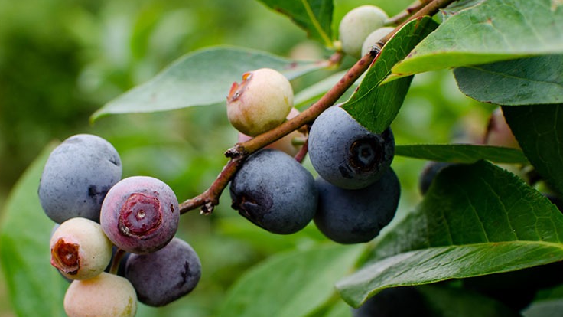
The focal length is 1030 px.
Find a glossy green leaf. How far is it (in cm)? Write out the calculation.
Pixel: (466, 233)
Edge pixels: (336, 284), (556, 209)
Apparent size = sqrt((556 - 336)**2 + (284 - 209)**2) = 232 px
Real size ~ 3.9 cm
Distance = focal length * real size / apparent size = 1030 * 3.9 / 232 = 17.3 cm
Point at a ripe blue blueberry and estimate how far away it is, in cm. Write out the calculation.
Pixel: (78, 178)
Edge pixels: (50, 217), (105, 140)
Apparent size = sqrt((105 - 50)**2 + (217 - 140)**2) = 95 px
Real size ~ 1.6 cm
Distance = focal length * real size / apparent size = 1030 * 1.6 / 95 = 17.3 cm
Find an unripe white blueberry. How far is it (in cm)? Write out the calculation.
Pixel: (101, 303)
Edge pixels: (64, 303), (137, 305)
Apparent size = sqrt((137 - 64)**2 + (305 - 303)**2) = 73 px
Real size ~ 1.2 cm
Distance = focal length * real size / apparent size = 1030 * 1.2 / 73 = 16.9 cm
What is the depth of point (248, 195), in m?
0.170
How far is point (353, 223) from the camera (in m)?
0.176
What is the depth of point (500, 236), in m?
0.169
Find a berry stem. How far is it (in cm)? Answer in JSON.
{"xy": [311, 112], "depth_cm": 16.9}
